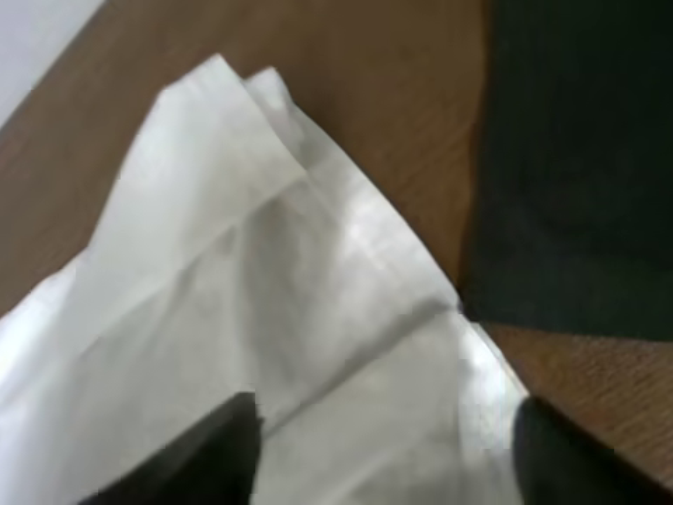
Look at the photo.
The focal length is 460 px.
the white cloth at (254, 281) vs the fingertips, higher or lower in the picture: higher
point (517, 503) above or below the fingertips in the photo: below
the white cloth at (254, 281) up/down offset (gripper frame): down: 2 centimeters
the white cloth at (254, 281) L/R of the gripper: left
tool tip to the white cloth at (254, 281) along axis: 10 centimeters
